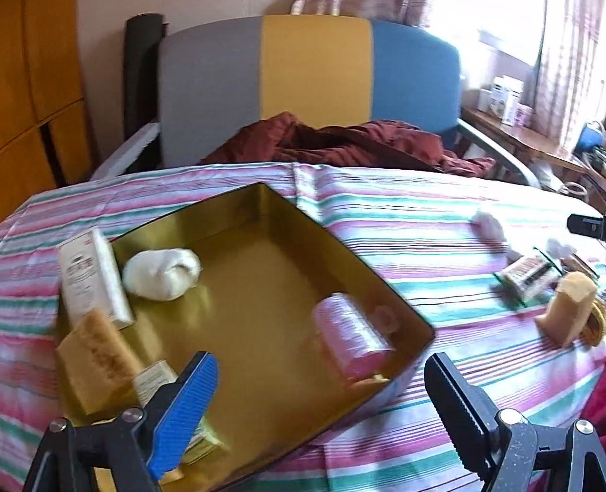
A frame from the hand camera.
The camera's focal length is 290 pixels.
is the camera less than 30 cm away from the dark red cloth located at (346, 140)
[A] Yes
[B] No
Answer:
B
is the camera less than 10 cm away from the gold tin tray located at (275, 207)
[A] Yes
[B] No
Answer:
B
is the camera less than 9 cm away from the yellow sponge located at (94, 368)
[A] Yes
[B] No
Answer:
B
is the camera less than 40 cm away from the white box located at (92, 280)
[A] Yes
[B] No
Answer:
A
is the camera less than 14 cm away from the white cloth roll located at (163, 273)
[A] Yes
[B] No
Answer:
B
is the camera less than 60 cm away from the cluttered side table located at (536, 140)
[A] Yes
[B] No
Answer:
B
